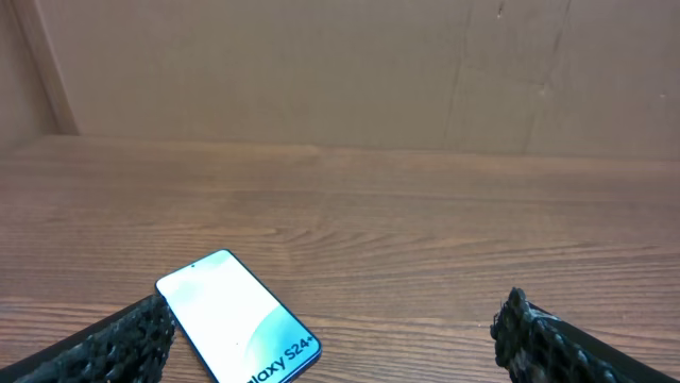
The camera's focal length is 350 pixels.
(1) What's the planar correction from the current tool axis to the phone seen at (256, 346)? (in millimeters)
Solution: 63 millimeters left, 147 millimeters down
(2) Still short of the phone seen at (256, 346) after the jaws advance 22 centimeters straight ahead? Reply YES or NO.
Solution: NO
